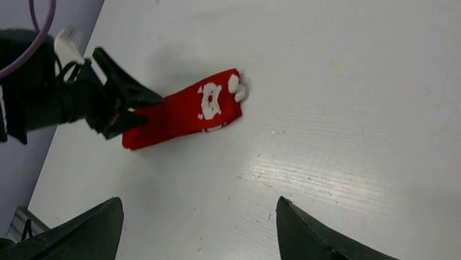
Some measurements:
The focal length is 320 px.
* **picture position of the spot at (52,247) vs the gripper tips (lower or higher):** lower
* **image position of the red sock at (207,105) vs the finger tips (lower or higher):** higher
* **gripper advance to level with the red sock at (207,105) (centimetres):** 28
